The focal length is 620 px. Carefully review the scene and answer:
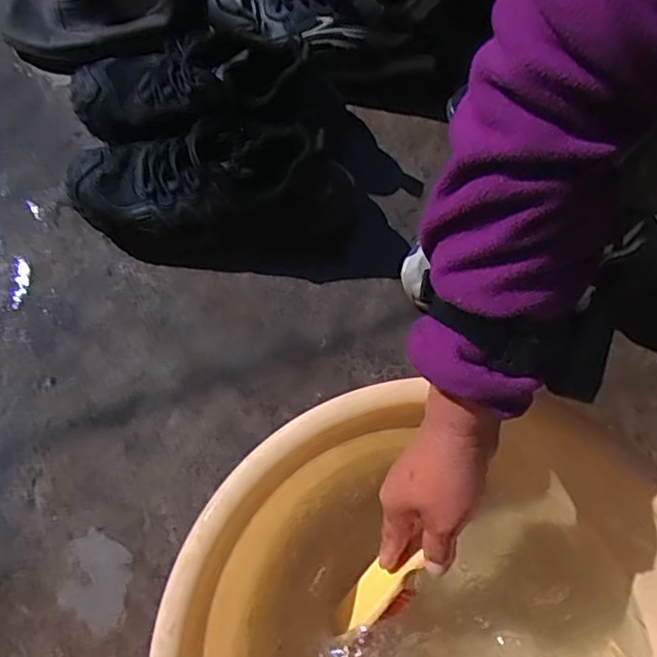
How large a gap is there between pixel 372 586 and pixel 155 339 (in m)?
0.33

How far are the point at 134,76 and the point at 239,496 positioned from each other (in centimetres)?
49.6

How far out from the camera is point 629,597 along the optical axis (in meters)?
0.51

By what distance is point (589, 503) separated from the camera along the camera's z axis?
49.9 cm

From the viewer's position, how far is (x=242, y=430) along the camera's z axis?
1.995 feet

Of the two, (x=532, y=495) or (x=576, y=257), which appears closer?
(x=576, y=257)

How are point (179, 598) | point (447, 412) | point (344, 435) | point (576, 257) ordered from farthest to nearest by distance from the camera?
1. point (344, 435)
2. point (179, 598)
3. point (447, 412)
4. point (576, 257)

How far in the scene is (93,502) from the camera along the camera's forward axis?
592 millimetres

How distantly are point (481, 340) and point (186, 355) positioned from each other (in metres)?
0.38

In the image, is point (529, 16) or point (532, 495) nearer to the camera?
point (529, 16)

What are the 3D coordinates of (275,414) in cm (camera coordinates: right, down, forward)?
(-5.3, 8.6, 61.4)

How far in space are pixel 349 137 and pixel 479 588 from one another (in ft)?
1.53

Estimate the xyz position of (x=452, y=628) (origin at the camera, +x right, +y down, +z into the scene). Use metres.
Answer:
(0.103, 0.248, 0.511)

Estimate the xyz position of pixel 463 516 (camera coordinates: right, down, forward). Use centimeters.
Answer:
(8.6, 12.0, 39.3)

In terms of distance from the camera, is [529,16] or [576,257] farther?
[576,257]

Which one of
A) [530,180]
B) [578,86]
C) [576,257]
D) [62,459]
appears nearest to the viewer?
[578,86]

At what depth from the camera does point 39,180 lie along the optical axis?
2.390 feet

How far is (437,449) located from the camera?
0.39 metres

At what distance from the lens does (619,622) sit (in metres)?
0.50

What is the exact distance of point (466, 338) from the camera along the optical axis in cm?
35.2

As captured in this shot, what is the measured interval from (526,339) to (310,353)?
0.32 metres

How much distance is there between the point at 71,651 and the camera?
558 millimetres

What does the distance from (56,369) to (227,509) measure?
310 mm
